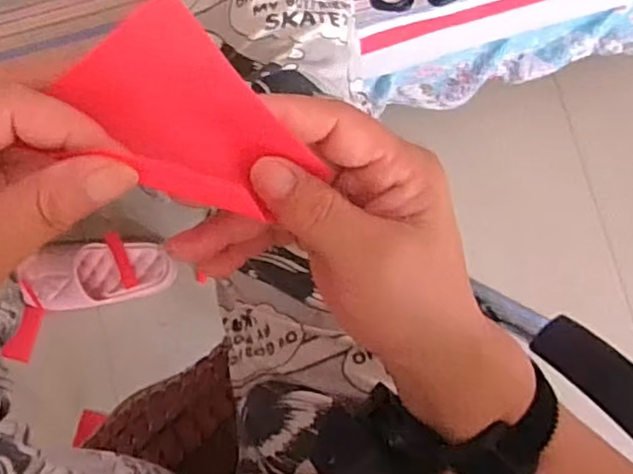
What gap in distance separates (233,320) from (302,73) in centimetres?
19.2

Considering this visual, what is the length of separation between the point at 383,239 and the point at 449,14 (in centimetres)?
39.8

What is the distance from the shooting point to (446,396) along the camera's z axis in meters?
0.263

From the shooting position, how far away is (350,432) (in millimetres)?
291

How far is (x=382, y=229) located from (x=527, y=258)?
1058 mm

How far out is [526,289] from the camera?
1218 mm

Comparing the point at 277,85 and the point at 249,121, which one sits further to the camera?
the point at 277,85

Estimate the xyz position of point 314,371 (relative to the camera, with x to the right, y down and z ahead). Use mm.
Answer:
(-4, 86, 421)

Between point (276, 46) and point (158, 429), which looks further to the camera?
point (158, 429)

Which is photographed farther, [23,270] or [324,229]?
[23,270]

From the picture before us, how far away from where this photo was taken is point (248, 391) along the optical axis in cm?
46.9

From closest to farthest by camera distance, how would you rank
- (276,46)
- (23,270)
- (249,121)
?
(249,121), (276,46), (23,270)

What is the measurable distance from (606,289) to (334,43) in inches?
32.26

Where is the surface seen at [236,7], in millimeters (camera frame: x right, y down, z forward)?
(-61, -174, 436)

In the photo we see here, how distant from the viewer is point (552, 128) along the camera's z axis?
3.619 ft

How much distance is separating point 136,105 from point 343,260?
0.301 feet

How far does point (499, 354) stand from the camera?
0.857ft

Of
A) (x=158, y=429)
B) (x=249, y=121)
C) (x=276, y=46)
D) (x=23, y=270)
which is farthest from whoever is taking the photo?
(x=23, y=270)

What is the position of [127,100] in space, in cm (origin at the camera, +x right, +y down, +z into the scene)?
(-6.8, -4.9, 20.7)

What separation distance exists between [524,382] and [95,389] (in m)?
0.862

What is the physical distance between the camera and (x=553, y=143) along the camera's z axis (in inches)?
43.61

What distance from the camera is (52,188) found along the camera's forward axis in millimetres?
183

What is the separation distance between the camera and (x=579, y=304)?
1.142 m
